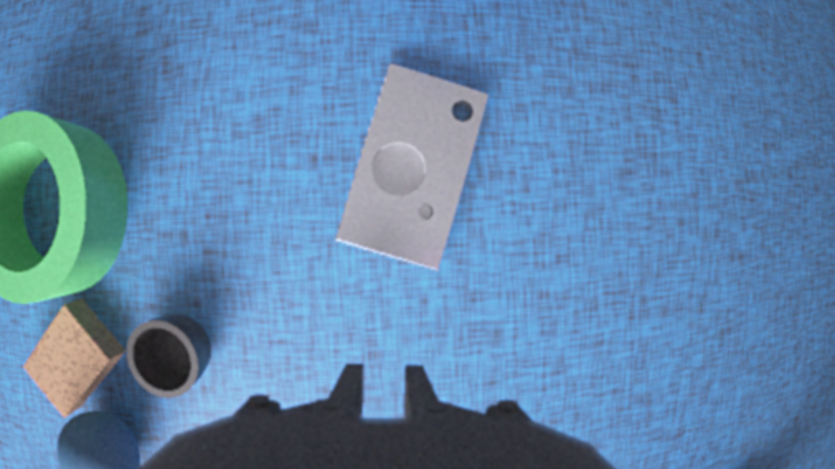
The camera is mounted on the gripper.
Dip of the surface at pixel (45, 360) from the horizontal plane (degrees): 0
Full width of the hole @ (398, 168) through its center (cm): 3.0
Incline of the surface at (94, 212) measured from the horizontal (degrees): 90
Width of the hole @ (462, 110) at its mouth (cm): 1.3
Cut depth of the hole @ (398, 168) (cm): 0.7
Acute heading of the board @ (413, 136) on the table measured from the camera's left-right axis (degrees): 73
